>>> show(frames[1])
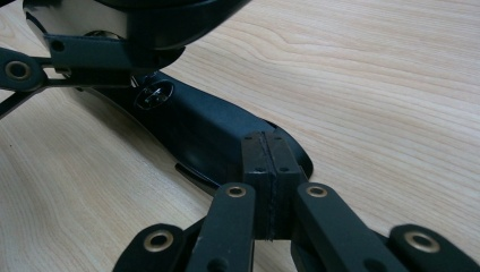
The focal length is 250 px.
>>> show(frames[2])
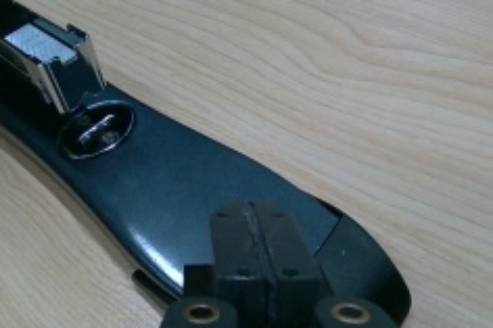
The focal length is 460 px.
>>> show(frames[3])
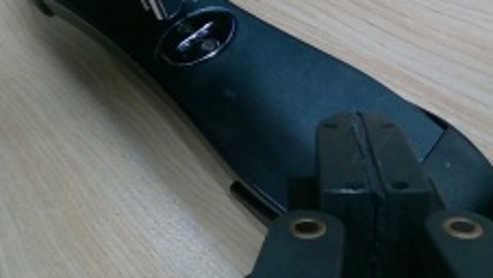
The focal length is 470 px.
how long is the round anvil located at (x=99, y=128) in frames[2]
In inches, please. 1 inch
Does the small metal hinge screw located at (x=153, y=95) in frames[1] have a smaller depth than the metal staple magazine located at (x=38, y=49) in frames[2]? No
